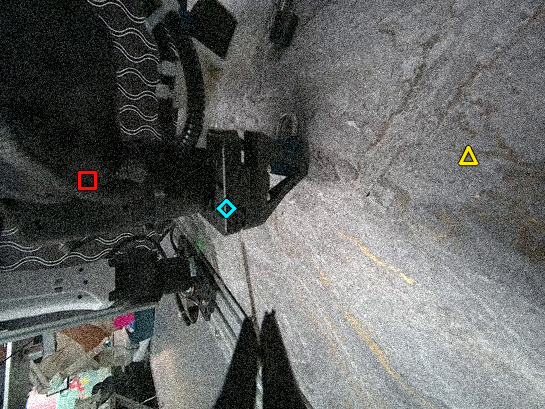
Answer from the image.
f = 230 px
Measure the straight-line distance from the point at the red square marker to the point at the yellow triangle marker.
~19.1 cm

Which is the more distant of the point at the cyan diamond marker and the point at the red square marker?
The point at the cyan diamond marker

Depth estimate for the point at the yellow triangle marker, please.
~13.2 cm

